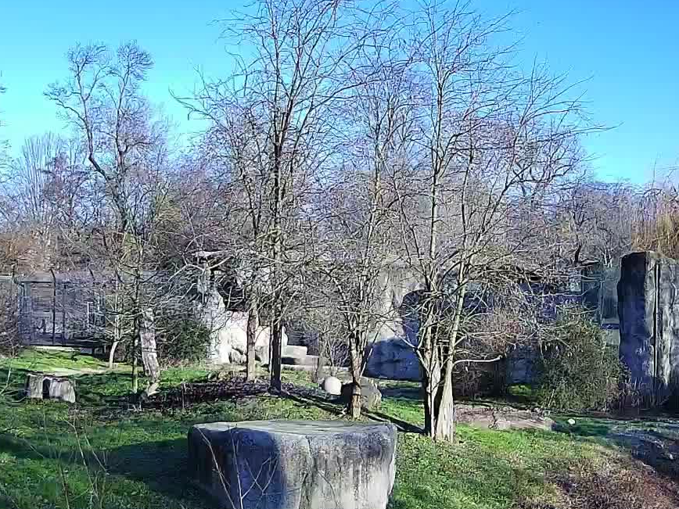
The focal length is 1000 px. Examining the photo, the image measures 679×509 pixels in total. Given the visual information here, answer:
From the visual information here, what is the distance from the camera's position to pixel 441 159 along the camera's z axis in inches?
485

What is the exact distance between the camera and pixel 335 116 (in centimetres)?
1305

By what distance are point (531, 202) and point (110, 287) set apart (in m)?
9.97

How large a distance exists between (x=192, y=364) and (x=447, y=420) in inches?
376

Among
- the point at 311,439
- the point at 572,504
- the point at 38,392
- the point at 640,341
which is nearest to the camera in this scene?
the point at 311,439

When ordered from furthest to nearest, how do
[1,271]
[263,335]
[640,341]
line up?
[1,271] > [263,335] > [640,341]

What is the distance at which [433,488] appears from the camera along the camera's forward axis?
10943 mm

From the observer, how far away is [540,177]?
12268mm

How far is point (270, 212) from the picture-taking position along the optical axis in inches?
525

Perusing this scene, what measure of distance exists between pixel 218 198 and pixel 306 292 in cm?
311

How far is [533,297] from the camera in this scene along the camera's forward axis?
14.5 meters

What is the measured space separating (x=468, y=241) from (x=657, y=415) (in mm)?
7166

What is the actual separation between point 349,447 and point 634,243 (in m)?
19.7

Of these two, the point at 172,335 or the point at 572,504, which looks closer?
the point at 572,504

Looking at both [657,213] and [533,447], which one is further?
[657,213]

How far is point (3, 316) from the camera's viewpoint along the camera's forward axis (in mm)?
20650

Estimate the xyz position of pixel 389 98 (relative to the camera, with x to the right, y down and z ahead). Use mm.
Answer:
(630, -1989, 12687)

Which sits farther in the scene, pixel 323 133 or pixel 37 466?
pixel 323 133

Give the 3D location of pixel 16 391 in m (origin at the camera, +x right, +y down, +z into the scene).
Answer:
(-5.21, 2.21, 16.20)

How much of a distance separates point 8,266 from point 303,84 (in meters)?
22.6

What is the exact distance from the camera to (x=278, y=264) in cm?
1305

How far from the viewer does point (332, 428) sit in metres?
10.4

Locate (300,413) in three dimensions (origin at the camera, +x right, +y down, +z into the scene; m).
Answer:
(-0.51, 2.09, 13.23)
